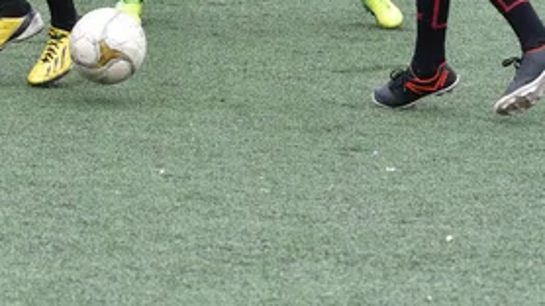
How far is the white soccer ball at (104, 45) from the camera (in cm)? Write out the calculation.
Endpoints: (109, 7), (109, 84)
Physical size ≈ 26.1 cm
Size in pixels = 84 − 7 = 77 px
Focal length ≈ 3550 px
Depth = focal length × physical size ÷ size in pixels = 3550 × 26.1 ÷ 77 = 1203.3 cm
